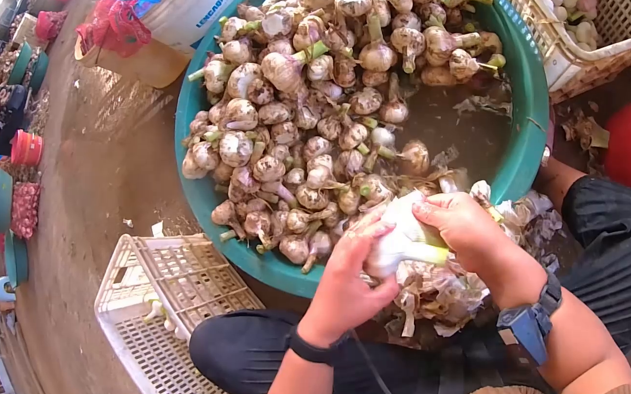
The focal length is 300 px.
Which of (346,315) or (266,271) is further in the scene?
(266,271)

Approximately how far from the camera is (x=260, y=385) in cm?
38.1

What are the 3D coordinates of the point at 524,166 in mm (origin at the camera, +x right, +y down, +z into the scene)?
(318, -46, 375)

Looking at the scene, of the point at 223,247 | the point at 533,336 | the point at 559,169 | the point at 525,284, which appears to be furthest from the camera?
the point at 223,247

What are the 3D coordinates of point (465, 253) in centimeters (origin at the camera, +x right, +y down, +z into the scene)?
(15.1, 5.9, 27.3)

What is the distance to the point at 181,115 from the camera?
0.627 metres

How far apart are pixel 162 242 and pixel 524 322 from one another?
716mm

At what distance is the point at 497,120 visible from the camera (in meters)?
0.441

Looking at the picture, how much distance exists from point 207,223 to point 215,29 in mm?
461

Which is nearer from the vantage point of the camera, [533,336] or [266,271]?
[533,336]

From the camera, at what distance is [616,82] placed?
43.5cm

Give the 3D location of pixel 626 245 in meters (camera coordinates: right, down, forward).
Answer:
(0.384, 0.066, 0.215)

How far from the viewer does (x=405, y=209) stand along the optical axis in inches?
12.76

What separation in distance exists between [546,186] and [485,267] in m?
0.307

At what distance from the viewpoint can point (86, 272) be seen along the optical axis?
120.0 centimetres

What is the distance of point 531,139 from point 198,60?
0.718 metres

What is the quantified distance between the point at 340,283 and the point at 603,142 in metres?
0.669

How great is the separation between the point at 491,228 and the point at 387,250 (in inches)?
4.32

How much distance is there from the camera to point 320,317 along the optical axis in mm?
294

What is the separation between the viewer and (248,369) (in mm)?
382

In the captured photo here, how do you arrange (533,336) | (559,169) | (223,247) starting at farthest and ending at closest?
(223,247), (559,169), (533,336)

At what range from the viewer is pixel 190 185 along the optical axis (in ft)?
1.925
